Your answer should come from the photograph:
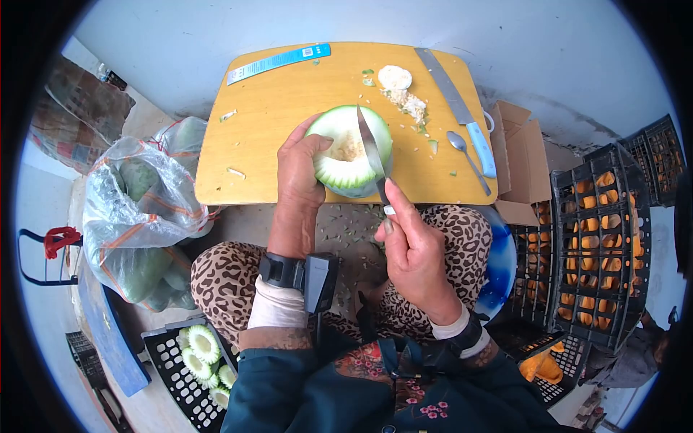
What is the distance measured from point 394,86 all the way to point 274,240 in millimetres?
355

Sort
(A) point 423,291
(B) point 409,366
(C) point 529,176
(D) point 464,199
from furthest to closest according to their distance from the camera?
(C) point 529,176 → (D) point 464,199 → (B) point 409,366 → (A) point 423,291

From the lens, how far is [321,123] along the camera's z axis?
0.867 ft

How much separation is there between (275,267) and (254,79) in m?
0.417

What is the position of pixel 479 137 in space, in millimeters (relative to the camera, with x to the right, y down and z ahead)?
(241, -165, 357)

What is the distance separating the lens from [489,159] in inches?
13.79

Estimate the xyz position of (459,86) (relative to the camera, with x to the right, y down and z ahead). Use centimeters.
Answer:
(23.5, -30.7, 38.7)

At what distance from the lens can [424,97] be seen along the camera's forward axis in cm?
38.2

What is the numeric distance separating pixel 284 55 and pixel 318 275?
482 mm

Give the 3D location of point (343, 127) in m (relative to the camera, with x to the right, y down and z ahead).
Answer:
(-0.014, -0.126, 0.273)

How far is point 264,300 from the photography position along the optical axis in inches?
9.26

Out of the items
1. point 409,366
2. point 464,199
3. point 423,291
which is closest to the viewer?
point 423,291

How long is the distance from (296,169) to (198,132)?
487 mm

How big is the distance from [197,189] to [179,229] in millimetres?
104

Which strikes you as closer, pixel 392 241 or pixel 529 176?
pixel 392 241

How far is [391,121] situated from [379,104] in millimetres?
43

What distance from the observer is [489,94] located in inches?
21.11

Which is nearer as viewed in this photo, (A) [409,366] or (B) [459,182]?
(A) [409,366]

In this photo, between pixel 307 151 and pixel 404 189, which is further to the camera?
pixel 404 189

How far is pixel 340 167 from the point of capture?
0.818 feet

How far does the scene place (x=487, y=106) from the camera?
1.930 ft

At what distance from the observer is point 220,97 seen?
1.219ft

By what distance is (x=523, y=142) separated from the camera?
1.673 feet
